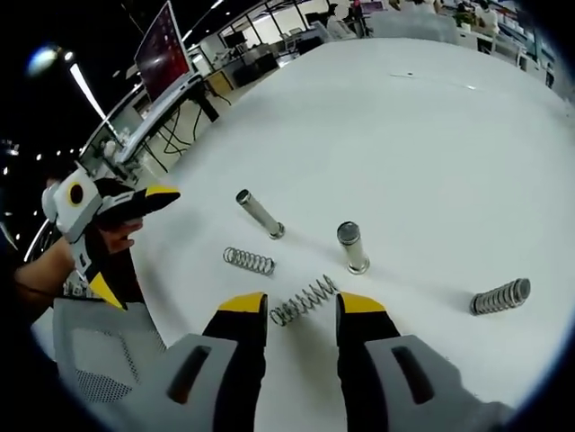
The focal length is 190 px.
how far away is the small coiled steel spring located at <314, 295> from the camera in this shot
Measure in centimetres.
13.4 cm
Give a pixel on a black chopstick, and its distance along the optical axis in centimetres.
not visible
